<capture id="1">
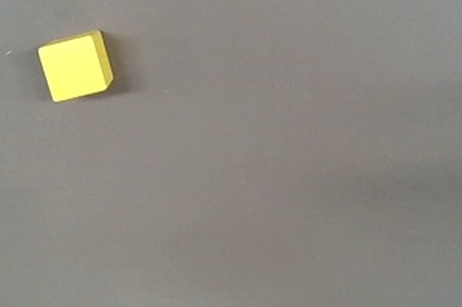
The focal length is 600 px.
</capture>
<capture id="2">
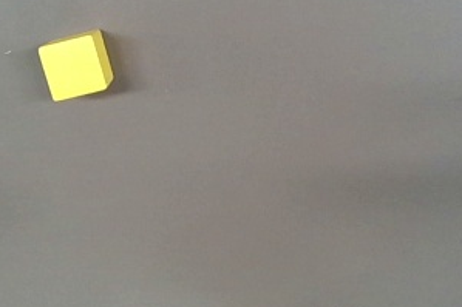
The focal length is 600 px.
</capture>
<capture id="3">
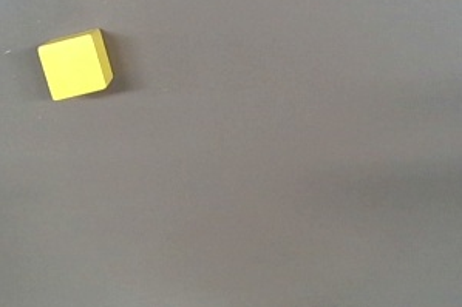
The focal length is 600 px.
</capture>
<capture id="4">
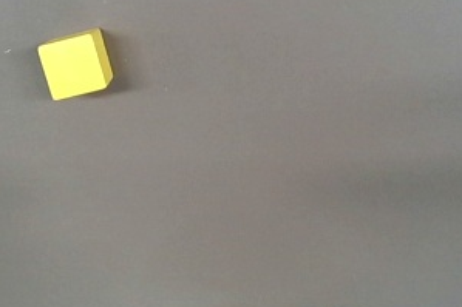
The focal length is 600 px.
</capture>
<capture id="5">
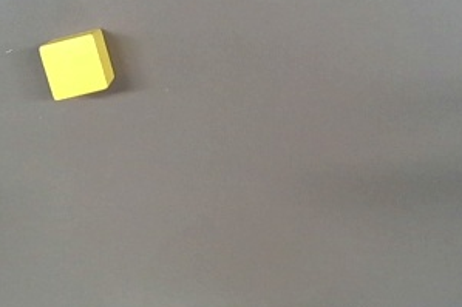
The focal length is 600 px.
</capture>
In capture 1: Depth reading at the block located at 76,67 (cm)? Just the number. 51
